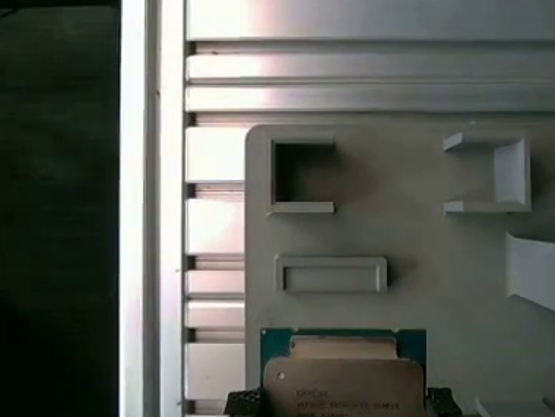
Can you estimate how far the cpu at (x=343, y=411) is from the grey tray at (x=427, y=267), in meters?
around 0.170 m
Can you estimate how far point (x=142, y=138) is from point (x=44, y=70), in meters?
around 0.988 m
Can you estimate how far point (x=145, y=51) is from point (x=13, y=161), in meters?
around 0.986 m
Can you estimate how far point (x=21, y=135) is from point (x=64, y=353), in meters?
around 0.447 m
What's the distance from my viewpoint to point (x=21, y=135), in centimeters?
around 119.5 cm
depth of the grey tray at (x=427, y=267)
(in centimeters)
around 31.0 cm
